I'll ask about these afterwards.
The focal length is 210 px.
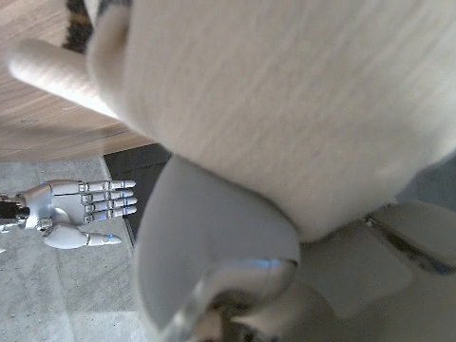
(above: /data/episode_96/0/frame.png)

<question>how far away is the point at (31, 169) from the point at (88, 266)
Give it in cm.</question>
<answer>45.1 cm.</answer>
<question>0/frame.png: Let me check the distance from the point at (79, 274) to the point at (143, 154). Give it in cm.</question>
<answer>56.7 cm.</answer>
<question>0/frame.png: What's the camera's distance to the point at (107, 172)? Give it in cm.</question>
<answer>116.5 cm.</answer>
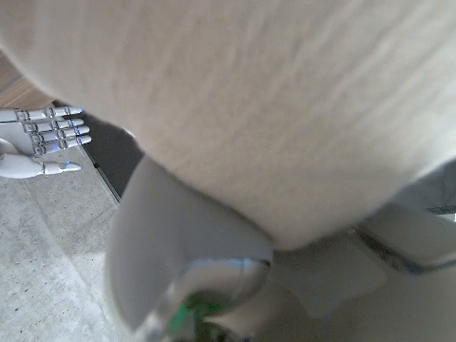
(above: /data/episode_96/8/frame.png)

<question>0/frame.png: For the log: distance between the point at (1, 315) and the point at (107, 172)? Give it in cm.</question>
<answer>63.6 cm.</answer>
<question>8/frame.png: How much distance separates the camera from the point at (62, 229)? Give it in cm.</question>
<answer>87.8 cm.</answer>
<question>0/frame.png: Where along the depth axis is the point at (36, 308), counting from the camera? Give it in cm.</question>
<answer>78.3 cm.</answer>
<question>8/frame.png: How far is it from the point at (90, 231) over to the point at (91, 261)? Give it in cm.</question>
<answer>13.3 cm.</answer>
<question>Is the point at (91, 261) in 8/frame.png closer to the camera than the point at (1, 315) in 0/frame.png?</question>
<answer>No.</answer>
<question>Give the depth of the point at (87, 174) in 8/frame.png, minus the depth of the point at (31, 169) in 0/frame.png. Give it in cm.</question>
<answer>20.0 cm.</answer>
